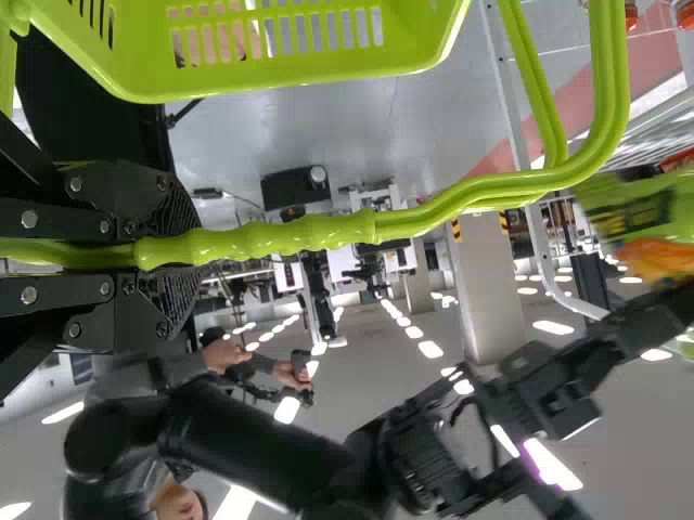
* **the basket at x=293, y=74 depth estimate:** 33.8 cm
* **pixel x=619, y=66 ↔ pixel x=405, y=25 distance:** 21.2 cm
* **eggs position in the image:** not in view
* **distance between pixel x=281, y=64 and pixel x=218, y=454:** 34.9 cm
